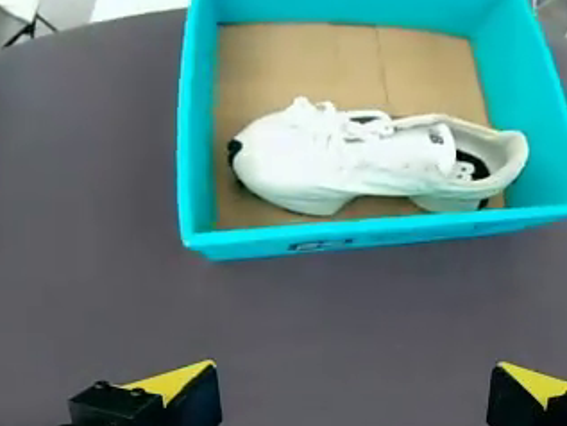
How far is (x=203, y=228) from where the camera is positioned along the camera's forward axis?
31.3 cm

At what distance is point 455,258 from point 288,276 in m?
0.194

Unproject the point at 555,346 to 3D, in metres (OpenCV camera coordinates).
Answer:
(0.358, 0.180, 0.385)

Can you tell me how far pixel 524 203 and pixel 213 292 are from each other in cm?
37.2

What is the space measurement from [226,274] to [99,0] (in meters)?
1.585

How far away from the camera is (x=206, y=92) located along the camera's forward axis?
14.78 inches

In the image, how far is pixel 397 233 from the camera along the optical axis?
29.7 centimetres

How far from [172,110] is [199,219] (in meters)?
0.186

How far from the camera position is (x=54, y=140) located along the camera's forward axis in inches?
15.96

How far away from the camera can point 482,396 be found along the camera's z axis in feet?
1.216

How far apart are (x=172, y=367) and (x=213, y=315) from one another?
7.4 cm

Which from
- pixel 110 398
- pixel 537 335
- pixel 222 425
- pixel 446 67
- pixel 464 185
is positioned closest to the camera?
pixel 110 398

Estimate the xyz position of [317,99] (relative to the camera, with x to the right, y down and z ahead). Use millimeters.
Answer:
(37, -134, 428)

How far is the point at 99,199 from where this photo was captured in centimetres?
39.5

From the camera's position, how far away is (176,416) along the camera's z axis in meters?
0.086

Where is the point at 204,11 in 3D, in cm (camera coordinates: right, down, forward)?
(-8.6, -19.9, 33.4)

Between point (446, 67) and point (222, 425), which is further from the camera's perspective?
point (446, 67)

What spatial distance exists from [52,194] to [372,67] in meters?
0.422

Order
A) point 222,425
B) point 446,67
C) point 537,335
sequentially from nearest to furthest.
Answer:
point 222,425 → point 537,335 → point 446,67

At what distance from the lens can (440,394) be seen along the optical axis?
371 mm

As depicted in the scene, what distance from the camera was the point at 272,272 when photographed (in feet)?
1.279

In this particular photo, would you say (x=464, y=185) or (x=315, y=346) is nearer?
(x=464, y=185)

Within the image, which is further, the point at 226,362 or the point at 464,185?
the point at 226,362
